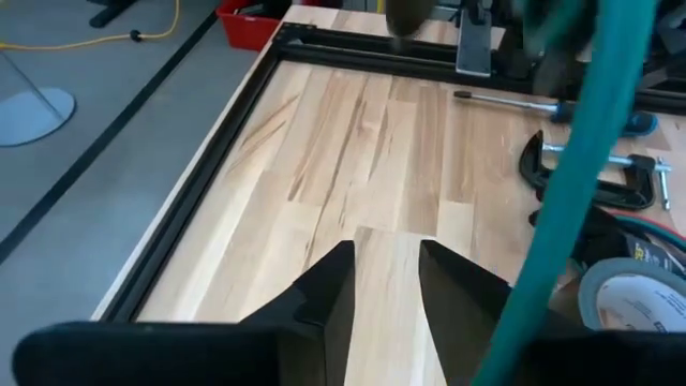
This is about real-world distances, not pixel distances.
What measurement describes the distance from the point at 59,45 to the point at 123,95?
28.35 inches

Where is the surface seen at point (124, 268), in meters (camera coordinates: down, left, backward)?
(0.072, 0.222, -0.344)

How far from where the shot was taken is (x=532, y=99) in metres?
0.51

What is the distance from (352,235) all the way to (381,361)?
13.0cm

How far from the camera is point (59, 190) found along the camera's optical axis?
140.5 cm

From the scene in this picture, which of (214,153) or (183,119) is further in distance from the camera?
(183,119)

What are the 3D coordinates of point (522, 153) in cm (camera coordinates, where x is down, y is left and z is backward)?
(-5.4, -22.3, -43.7)

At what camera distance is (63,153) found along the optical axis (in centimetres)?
152.3

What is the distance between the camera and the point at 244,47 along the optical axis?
78.49 inches

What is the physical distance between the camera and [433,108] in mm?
501

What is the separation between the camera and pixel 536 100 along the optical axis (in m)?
0.50

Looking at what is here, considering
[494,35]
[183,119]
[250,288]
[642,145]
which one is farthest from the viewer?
[183,119]

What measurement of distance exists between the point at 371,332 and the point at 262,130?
30.1 cm

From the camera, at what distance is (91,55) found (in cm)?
196.4

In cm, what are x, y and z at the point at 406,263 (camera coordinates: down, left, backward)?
(7.0, -6.3, -36.3)

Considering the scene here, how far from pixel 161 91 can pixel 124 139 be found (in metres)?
0.35

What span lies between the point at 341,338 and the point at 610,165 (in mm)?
495

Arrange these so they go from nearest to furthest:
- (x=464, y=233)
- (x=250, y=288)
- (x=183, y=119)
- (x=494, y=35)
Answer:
(x=250, y=288), (x=464, y=233), (x=494, y=35), (x=183, y=119)

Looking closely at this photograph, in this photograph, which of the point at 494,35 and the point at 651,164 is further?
the point at 494,35

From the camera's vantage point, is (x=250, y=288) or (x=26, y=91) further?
(x=26, y=91)

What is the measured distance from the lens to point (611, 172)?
0.43 metres

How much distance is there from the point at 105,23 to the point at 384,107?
97.64 inches

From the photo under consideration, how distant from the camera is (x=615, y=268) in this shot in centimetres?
28.1
